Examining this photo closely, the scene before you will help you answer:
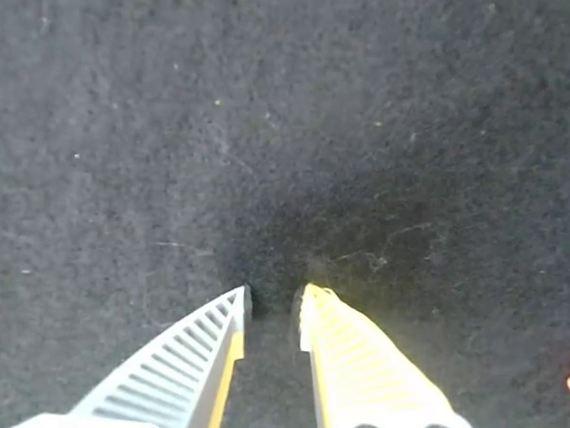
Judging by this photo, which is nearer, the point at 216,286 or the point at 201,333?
the point at 201,333

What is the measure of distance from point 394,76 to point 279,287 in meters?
0.070

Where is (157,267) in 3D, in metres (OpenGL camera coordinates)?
(-0.040, -0.017, -0.136)

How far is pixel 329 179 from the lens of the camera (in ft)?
0.395

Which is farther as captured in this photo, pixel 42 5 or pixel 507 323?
pixel 507 323

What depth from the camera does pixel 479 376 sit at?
153mm

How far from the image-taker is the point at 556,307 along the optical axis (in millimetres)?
139

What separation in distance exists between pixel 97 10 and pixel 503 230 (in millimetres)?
122

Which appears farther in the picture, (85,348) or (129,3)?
(85,348)

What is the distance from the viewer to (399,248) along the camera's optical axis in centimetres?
13.0

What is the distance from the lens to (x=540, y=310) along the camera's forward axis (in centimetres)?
14.0

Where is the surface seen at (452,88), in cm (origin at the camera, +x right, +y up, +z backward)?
(4.1, 3.1, -10.8)

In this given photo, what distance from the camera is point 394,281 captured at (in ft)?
0.444

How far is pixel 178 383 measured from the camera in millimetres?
85

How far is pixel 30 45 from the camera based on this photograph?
0.106 meters

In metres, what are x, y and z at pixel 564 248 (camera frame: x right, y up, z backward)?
(0.080, -0.010, -0.128)

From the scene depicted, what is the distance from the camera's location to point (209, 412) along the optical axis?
89 mm

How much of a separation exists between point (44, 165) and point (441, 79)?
109mm

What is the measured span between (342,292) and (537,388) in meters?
0.081

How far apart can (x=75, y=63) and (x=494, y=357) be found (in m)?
0.155

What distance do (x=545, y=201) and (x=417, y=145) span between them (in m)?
0.039
